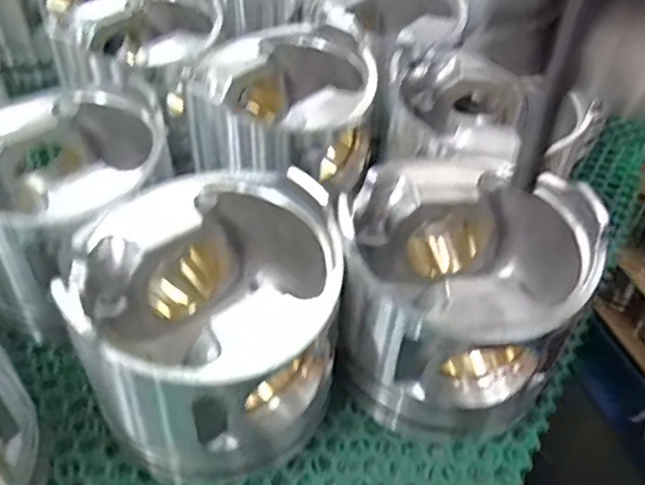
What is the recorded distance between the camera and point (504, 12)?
18.6 centimetres

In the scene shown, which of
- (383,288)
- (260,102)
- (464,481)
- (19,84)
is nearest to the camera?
(464,481)

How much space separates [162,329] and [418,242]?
13.9 centimetres

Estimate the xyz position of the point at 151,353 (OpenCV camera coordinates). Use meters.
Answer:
(-0.078, 0.051, 0.279)

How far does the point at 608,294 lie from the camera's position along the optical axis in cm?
103.7

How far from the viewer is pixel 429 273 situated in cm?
31.4

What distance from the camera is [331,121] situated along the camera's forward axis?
0.36 meters

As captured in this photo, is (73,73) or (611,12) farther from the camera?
(73,73)

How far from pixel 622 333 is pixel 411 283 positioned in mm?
812

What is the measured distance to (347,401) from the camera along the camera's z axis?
0.31 m

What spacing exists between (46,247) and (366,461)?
0.18 metres

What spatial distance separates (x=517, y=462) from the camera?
0.29 m

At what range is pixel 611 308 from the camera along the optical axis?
102.0cm

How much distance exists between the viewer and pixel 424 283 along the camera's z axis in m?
0.32

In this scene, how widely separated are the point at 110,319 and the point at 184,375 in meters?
0.07

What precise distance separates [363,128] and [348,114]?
12mm

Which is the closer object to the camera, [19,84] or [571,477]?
[571,477]

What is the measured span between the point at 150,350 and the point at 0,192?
0.403ft

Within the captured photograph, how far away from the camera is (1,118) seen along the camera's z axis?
1.064 feet

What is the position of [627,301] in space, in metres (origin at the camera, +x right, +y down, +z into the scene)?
(0.500, 0.096, 1.001)

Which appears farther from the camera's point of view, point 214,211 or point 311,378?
point 214,211

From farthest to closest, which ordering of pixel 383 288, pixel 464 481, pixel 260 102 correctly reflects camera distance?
pixel 260 102 → pixel 383 288 → pixel 464 481

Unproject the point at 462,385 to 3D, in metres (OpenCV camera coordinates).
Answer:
(0.061, 0.063, 0.268)
